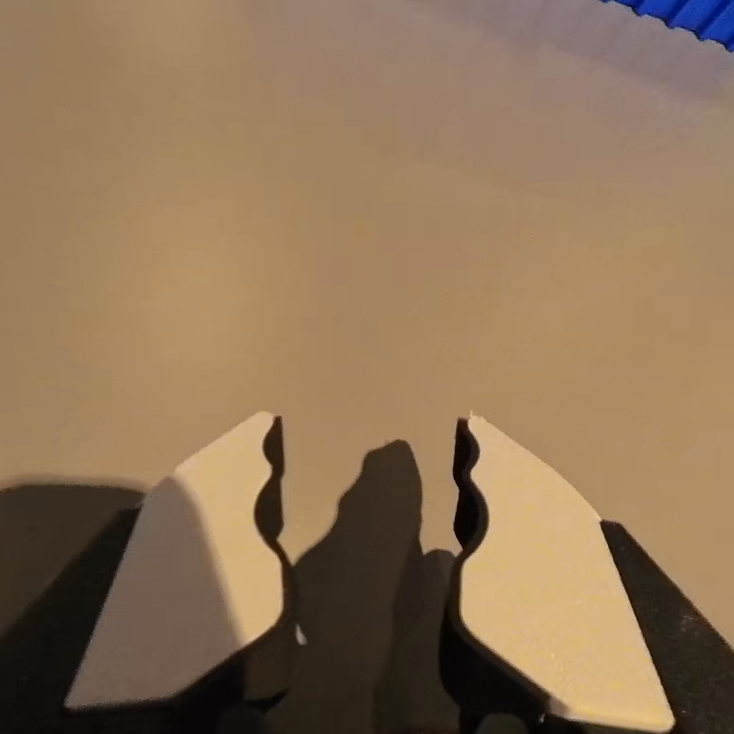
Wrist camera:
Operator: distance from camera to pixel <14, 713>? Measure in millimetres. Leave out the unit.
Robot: 54
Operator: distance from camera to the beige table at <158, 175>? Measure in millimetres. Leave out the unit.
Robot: 198
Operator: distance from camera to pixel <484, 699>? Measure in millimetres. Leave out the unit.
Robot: 64
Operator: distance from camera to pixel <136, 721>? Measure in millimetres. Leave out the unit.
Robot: 54
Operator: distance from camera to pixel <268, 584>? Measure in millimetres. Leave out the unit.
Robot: 73
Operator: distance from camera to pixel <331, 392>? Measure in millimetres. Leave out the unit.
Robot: 177
